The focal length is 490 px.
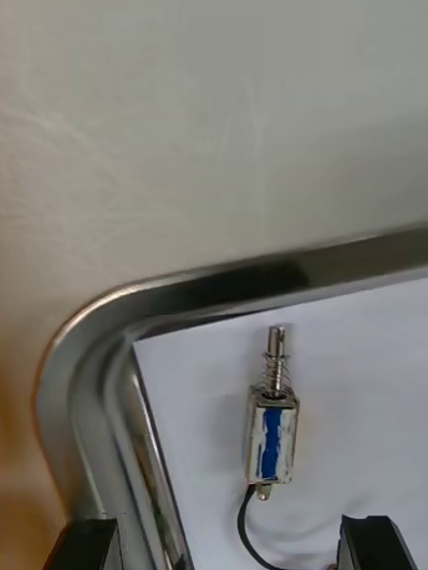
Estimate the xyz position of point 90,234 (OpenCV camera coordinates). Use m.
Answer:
(-0.039, -0.016, 0.157)

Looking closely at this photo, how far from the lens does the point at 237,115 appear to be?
15.2 centimetres

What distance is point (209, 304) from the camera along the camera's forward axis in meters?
0.133

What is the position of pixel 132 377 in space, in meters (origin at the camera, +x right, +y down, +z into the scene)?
(-0.027, 0.031, 0.164)

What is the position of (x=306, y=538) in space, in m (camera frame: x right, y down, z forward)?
(0.036, 0.099, 0.185)

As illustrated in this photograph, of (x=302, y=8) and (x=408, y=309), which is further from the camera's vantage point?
(x=408, y=309)

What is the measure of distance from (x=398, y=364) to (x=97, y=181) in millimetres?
120

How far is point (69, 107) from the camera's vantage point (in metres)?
0.149

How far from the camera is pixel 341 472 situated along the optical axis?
7.06 inches

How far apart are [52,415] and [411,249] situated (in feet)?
0.358

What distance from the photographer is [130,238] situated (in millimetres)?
158

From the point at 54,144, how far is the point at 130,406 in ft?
0.284

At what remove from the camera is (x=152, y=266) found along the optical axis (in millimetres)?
160

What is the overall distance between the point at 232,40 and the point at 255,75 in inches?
0.47

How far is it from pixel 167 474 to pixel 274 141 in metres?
0.121

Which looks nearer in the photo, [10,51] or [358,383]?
[10,51]

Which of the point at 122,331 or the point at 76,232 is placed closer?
the point at 122,331

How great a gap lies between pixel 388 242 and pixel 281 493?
0.105 meters

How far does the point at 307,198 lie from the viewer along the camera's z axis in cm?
15.8

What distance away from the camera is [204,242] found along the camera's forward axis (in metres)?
0.159

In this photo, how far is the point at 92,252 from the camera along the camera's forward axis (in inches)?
6.23
